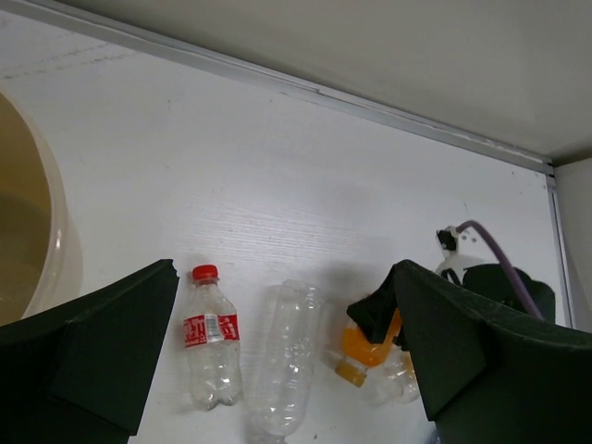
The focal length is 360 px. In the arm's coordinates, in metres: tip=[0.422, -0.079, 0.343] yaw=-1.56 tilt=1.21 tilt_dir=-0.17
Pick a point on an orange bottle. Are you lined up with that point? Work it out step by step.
Orange bottle: at (364, 355)
Going straight down, the gripper lands at: (185, 308)
Error right in the image ≈ 0.216 m
Error up in the image ≈ -0.056 m
Image right, in the arm's axes = (cos(yaw), sin(yaw)) = (cos(-1.56), sin(-1.56)) = (0.011, -1.000)
Image up, in the arm's axes = (-sin(yaw), cos(yaw)) = (1.000, 0.011)
Move = error right * image right + error up * image up = 0.216 * (0.011, -1.000) + (-0.056) * (1.000, 0.011) = (-0.054, -0.217) m
New position = tip + move = (0.422, -0.079) + (-0.054, -0.217) = (0.368, -0.296) m
Distance to move = sqrt((-0.054)^2 + (-0.217)^2) = 0.224 m
Lined up (within 0.02 m)? 0.224 >= 0.02, so no
